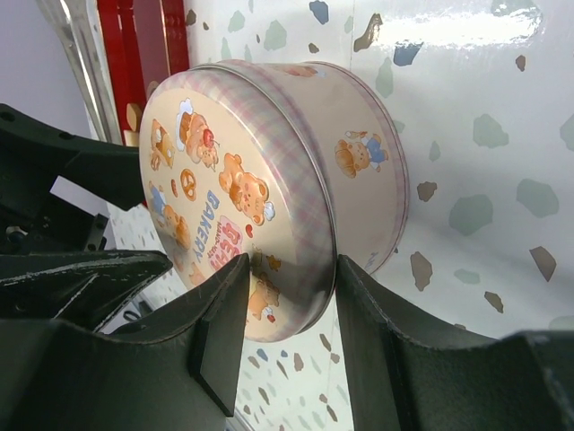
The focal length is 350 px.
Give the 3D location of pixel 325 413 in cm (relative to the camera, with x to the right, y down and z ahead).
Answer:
(2.5, 15.6, 28.5)

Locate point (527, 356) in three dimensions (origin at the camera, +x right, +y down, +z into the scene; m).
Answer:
(0.022, 0.013, 0.033)

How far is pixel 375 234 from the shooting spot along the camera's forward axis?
0.15m

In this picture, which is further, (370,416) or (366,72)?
(366,72)

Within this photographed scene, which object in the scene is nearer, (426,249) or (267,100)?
(267,100)

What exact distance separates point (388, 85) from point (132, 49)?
339mm

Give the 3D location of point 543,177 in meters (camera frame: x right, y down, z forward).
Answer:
(0.090, -0.016, 0.126)

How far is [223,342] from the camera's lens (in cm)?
9.5

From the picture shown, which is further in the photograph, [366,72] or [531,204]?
[366,72]

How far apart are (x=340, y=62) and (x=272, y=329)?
13.5cm

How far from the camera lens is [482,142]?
13.9cm

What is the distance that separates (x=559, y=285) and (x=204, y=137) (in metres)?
0.15

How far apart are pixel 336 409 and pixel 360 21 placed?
0.26 m

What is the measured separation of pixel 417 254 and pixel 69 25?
52.1 centimetres

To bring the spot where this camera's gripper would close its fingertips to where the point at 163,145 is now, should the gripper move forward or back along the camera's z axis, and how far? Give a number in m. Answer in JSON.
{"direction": "forward", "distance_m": 0.023}

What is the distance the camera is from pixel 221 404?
94 millimetres

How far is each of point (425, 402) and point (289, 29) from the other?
0.20m

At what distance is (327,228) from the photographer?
128 mm

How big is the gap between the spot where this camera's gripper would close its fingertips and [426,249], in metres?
0.07

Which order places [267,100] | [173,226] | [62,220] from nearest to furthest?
[267,100]
[173,226]
[62,220]

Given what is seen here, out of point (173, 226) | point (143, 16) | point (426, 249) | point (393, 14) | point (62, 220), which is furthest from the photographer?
point (143, 16)

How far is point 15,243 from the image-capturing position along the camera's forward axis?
21.3cm

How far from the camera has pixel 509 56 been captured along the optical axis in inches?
4.87

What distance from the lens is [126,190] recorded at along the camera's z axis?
0.814 feet

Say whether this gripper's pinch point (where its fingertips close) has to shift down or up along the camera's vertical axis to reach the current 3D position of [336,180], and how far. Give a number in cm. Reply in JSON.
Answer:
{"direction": "up", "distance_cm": 3.3}

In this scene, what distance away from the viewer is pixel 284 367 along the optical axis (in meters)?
0.32

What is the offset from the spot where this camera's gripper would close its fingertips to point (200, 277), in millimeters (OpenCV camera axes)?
(-49, 12, 42)
